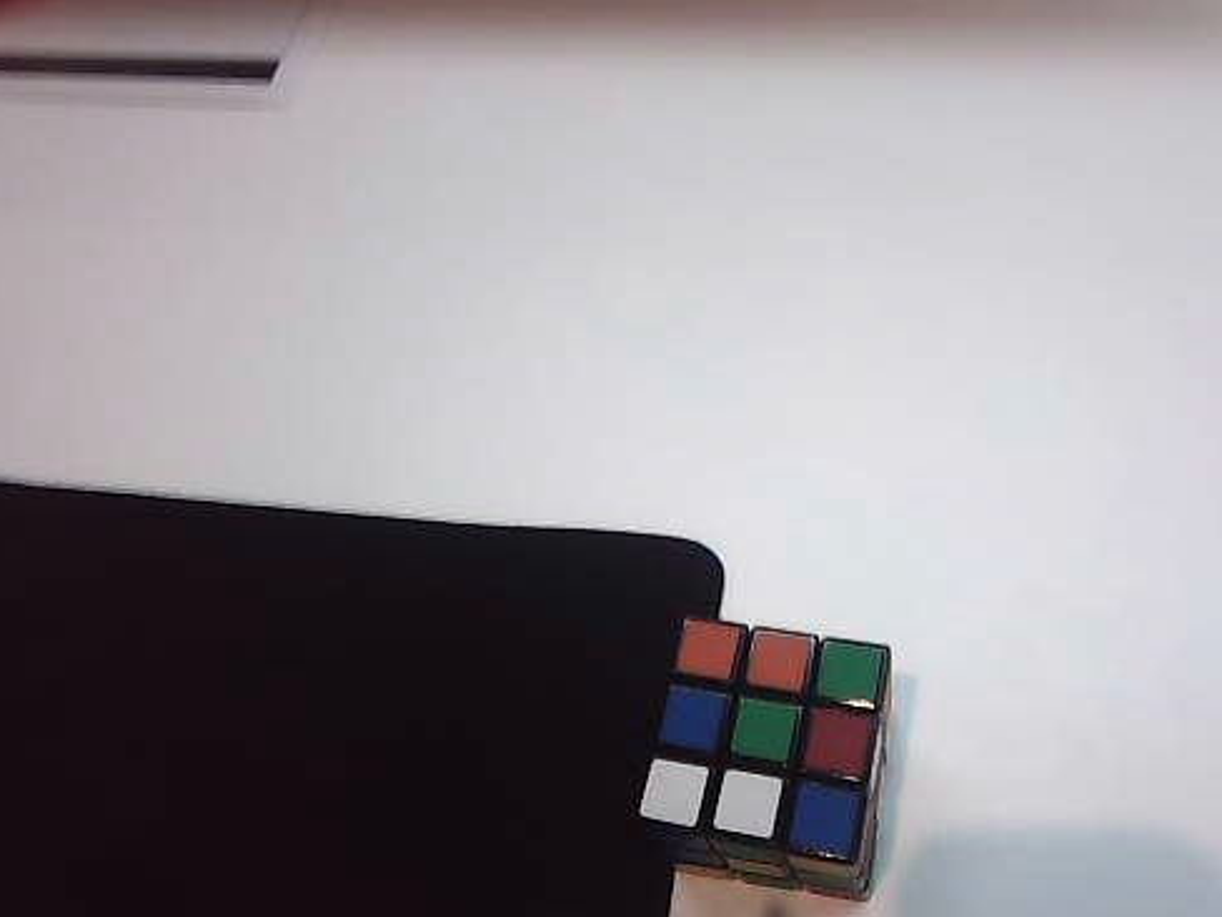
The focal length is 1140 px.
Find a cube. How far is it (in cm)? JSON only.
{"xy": [765, 775], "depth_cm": 28.4}
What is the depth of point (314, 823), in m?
0.349
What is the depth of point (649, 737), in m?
0.349
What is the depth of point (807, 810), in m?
0.278
